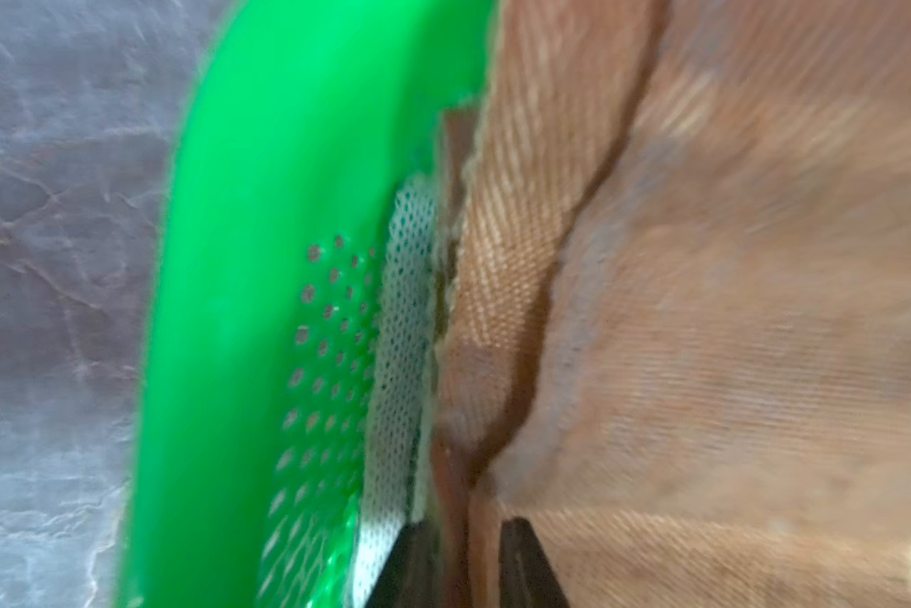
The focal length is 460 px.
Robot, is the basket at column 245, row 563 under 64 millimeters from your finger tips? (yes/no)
Yes

